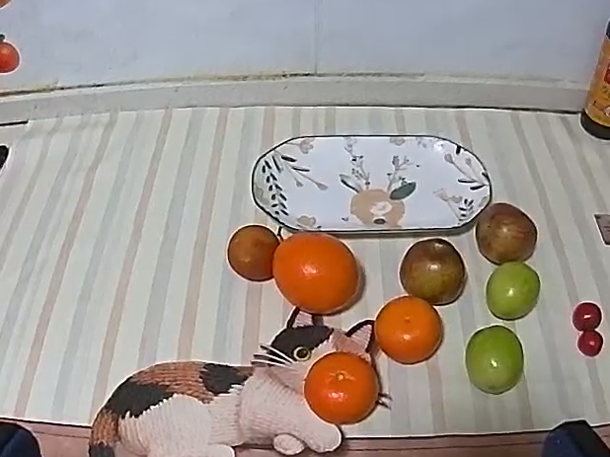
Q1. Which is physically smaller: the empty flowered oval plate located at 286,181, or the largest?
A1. the largest

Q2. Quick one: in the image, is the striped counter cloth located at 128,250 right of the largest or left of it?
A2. left

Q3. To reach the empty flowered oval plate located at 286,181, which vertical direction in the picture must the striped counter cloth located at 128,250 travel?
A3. up

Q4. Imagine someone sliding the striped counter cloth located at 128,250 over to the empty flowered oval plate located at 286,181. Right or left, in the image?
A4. right

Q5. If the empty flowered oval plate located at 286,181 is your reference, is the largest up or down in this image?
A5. down

